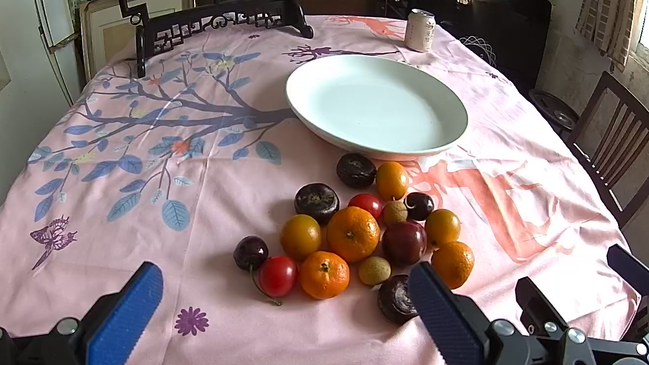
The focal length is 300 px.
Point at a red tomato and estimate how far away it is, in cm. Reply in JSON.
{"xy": [279, 269], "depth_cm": 21.6}
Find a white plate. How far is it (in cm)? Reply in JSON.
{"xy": [372, 105], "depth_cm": 40.7}
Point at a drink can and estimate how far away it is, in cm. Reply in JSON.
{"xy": [419, 37], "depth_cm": 56.3}
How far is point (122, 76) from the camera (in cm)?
52.7
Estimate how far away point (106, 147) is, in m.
0.370
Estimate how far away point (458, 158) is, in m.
0.337
